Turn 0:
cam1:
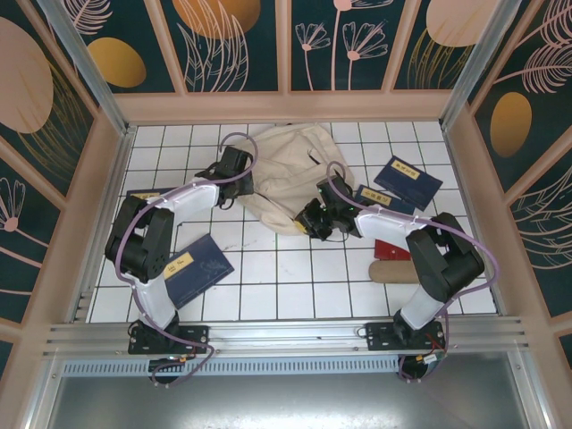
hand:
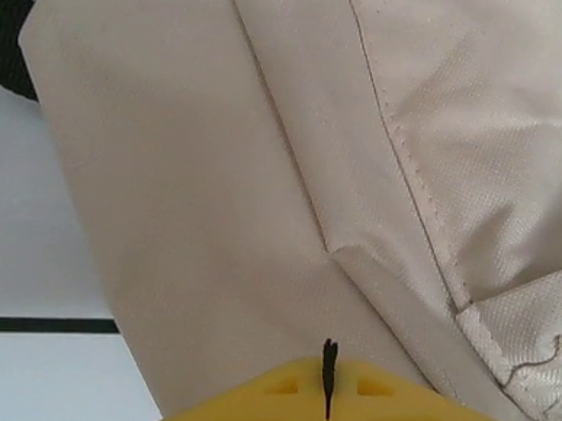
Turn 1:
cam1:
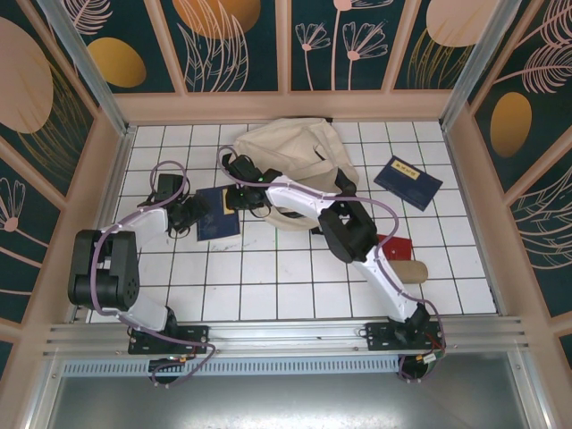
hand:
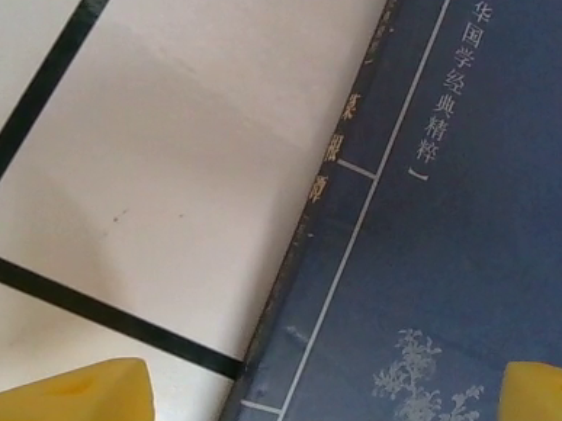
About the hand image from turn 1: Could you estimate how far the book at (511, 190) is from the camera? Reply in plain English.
4.8 inches.
